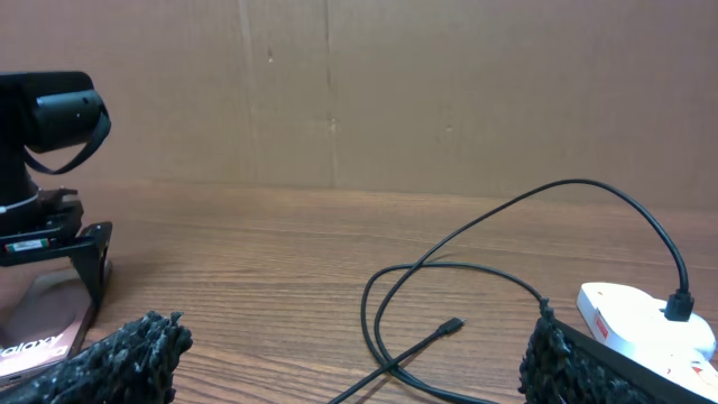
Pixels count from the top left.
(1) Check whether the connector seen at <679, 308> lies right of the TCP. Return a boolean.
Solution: True
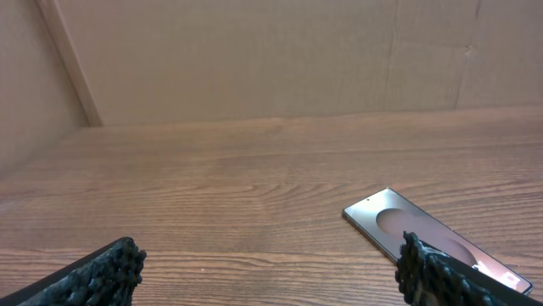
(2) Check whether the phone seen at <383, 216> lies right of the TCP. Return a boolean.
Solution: True
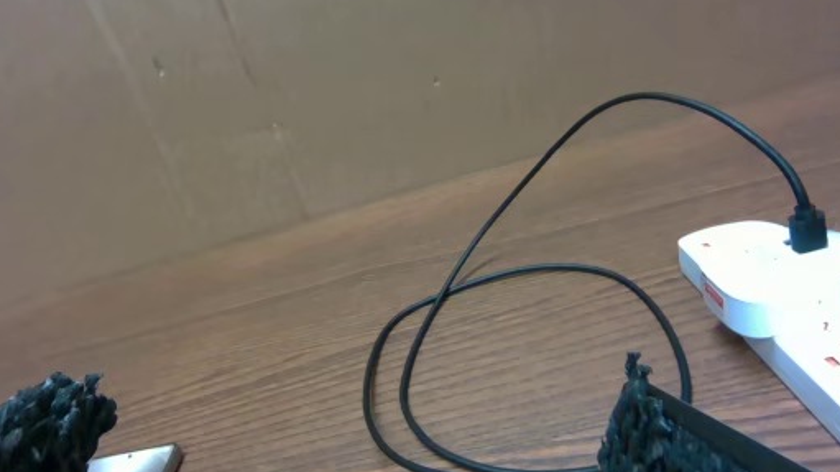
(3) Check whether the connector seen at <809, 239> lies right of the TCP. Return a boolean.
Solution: True
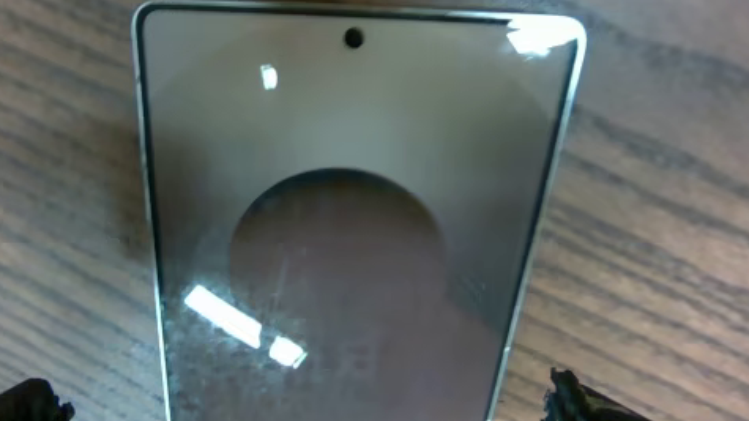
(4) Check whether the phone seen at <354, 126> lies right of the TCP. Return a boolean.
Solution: True
